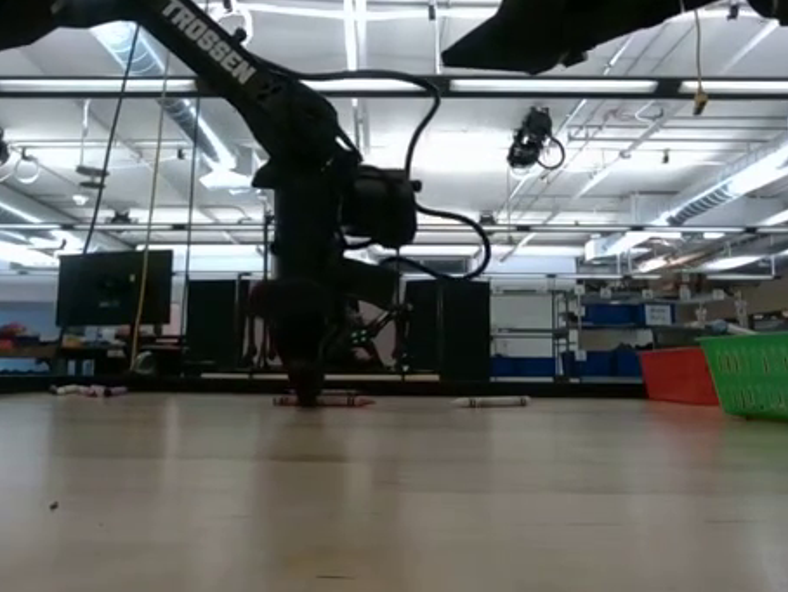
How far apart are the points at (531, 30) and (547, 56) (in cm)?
1.7
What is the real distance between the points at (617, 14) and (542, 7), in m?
0.077
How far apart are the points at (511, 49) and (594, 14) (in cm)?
5.4
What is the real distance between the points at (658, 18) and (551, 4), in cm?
8.7
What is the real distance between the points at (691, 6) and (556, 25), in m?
0.104
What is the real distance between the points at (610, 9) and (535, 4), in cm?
7.5
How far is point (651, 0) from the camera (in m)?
0.345
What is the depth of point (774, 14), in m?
0.368
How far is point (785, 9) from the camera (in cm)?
32.7
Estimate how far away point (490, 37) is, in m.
0.392
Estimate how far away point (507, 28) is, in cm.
38.5
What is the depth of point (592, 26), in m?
0.366
